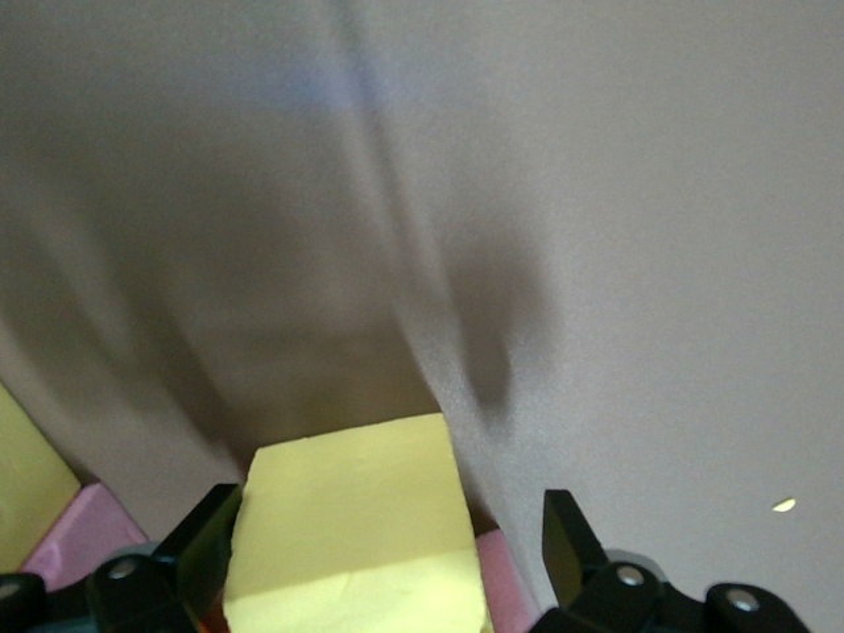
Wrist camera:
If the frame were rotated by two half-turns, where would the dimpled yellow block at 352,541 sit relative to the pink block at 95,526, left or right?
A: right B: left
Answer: A
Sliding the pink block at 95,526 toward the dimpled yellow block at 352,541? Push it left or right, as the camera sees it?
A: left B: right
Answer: B
